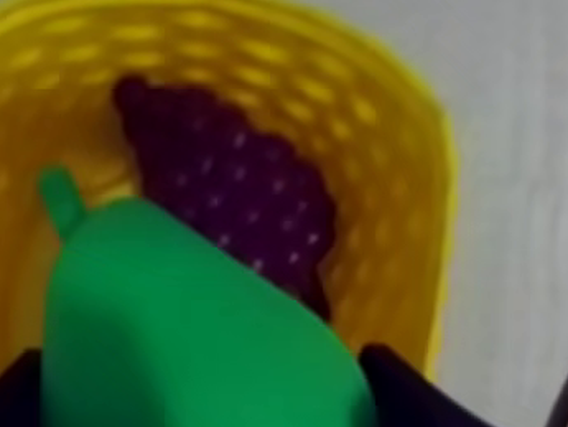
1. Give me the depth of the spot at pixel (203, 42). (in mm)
It's about 258 mm away.
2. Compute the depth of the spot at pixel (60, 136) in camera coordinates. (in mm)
That's 294 mm.
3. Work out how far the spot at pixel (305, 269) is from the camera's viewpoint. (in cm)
The spot at pixel (305, 269) sits about 29.1 cm away.
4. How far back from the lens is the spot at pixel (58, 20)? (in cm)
The camera is 23.0 cm from the spot at pixel (58, 20).
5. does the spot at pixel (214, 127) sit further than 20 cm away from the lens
Yes.
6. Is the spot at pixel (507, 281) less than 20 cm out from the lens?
No.
